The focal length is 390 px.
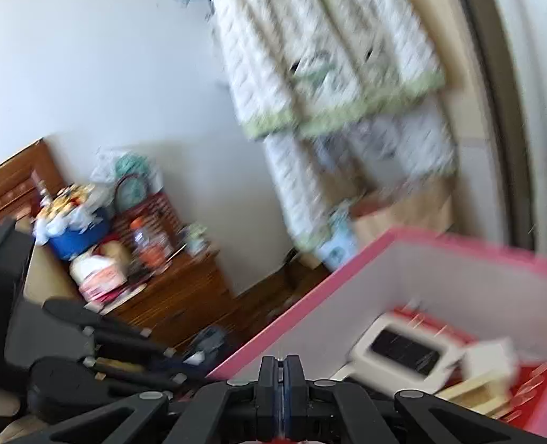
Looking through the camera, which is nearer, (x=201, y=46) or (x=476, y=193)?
(x=476, y=193)

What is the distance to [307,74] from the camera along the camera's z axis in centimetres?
90.4

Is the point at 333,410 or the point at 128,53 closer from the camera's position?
the point at 333,410

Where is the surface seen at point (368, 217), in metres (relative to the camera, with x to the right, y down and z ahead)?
(0.269, -0.015, 1.109)

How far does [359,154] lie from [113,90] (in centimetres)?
98.5

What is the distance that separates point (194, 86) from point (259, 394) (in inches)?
58.20

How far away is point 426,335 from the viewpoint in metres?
0.332

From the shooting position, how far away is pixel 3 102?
1118 mm

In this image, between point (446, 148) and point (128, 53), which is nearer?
point (446, 148)

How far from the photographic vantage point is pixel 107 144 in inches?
52.11

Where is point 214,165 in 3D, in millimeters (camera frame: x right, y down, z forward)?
(-227, -223, 1525)

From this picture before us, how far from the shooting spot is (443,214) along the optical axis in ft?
3.738

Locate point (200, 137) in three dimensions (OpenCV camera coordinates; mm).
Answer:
(-277, -327, 1483)

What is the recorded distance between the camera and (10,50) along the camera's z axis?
3.553ft

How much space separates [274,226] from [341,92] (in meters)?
0.854

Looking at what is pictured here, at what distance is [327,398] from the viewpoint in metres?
0.092

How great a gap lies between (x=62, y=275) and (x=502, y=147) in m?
1.304

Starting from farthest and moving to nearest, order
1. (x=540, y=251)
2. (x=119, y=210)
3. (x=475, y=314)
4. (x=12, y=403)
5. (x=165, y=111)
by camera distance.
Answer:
(x=165, y=111)
(x=119, y=210)
(x=540, y=251)
(x=475, y=314)
(x=12, y=403)

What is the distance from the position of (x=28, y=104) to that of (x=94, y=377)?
1326 millimetres

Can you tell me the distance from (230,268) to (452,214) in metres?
0.910

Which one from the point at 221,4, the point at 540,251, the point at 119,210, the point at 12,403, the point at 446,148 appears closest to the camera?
the point at 12,403

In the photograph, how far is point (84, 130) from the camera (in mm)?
1276

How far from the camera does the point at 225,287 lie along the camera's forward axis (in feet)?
3.998
